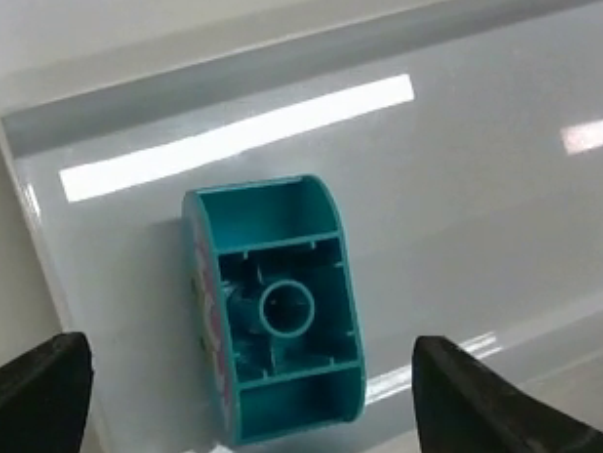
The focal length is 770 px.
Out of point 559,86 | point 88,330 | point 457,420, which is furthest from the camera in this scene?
point 559,86

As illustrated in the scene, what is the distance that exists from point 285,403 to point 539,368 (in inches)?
3.86

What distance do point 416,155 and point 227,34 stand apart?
0.216ft

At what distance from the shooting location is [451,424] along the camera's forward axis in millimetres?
118

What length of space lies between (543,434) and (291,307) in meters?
0.089

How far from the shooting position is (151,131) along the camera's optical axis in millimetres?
209

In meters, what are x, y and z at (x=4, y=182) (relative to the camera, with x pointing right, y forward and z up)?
(-0.078, 0.199, 0.011)

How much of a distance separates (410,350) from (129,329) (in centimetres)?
8.2

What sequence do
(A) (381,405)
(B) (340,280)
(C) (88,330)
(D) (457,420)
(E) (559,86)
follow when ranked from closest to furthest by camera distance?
1. (D) (457,420)
2. (B) (340,280)
3. (C) (88,330)
4. (A) (381,405)
5. (E) (559,86)

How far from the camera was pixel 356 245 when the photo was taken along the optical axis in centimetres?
22.3

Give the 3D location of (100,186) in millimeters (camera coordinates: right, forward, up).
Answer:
(-54, 205, 11)

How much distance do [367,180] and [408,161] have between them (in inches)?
0.57

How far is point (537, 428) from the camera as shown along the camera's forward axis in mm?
96

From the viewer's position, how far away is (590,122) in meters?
0.249

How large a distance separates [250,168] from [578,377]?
0.407 ft

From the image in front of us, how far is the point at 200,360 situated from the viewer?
208 millimetres

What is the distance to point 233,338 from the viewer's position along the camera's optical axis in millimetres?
172

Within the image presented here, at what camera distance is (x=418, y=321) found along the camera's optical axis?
0.227 meters

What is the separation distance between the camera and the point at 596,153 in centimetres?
24.9

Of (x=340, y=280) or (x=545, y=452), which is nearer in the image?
(x=545, y=452)

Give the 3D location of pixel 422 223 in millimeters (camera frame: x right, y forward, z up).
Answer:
(36, 230, 1)

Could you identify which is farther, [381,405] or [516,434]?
[381,405]

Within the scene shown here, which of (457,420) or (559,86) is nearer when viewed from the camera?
(457,420)
